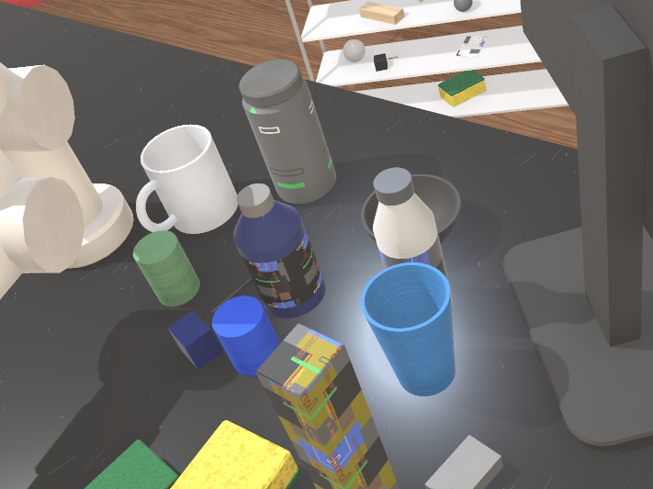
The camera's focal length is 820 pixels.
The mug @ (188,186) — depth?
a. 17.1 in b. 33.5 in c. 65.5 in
b
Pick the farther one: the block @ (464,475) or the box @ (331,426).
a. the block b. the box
a
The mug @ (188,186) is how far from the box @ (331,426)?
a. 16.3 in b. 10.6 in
a
